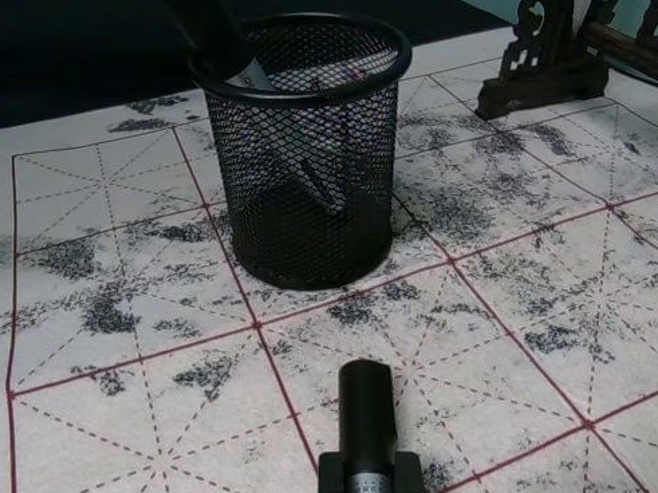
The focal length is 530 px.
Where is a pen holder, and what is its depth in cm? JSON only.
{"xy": [310, 180], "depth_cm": 21.4}
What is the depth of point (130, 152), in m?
0.347
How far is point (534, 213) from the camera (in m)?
0.292
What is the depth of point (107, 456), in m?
0.195
